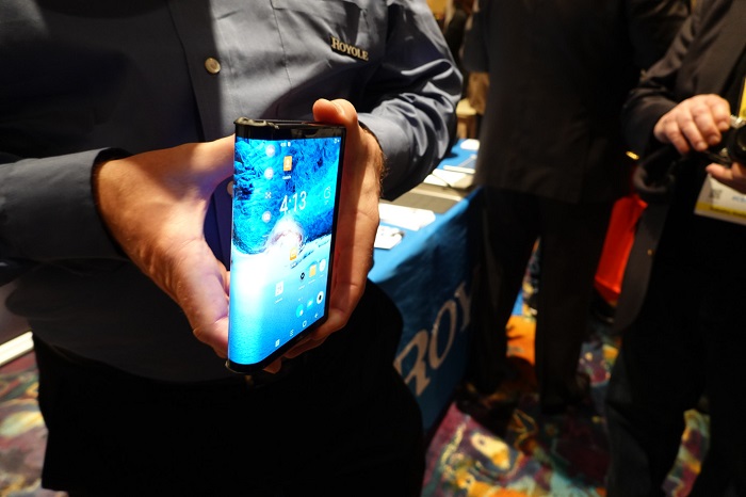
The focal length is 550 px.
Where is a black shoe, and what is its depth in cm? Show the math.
Pixel: (569, 398)
Endpoints: (544, 414), (589, 381)
Apparent size = sqrt((589 - 544)^2 + (414 - 381)^2) = 56 px
Actual size: about 20.2 cm
Depth = focal length * actual size / apparent size = 550 * 20.2 / 56 = 198.4 cm
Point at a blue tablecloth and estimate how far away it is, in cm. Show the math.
Pixel: (434, 301)
Endpoints: (425, 429), (453, 160)
Apparent size = sqrt((453 - 425)^2 + (429 - 160)^2) = 270 px
Actual size: about 79.4 cm
Depth = focal length * actual size / apparent size = 550 * 79.4 / 270 = 161.7 cm
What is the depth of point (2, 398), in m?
1.92
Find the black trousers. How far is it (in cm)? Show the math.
Pixel: (555, 282)
Endpoints: (542, 198), (542, 401)
Apparent size = 401 - 198 = 203 px
Actual size: about 68.3 cm
Depth = focal length * actual size / apparent size = 550 * 68.3 / 203 = 185.0 cm
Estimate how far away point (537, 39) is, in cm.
161.6
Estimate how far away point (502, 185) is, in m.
1.76
